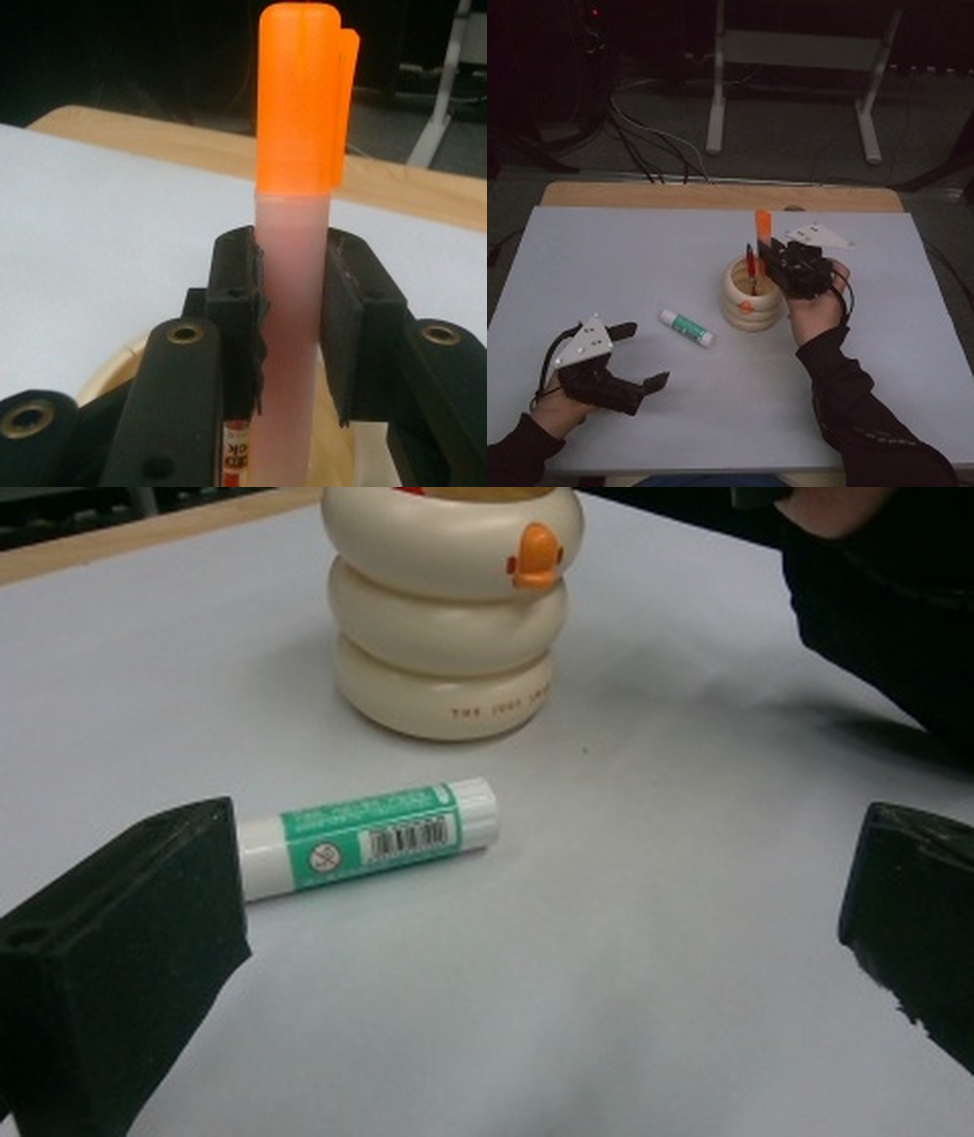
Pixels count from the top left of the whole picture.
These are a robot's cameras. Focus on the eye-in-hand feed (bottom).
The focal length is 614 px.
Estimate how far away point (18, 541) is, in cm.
172.3
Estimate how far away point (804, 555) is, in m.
0.261
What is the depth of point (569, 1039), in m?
0.174
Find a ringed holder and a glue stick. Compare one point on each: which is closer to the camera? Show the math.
Ringed holder: pixel (451, 595), depth ~ 22.1 cm
Glue stick: pixel (366, 836), depth ~ 19.5 cm
Depths: 19.5 < 22.1
Closer to the camera: glue stick
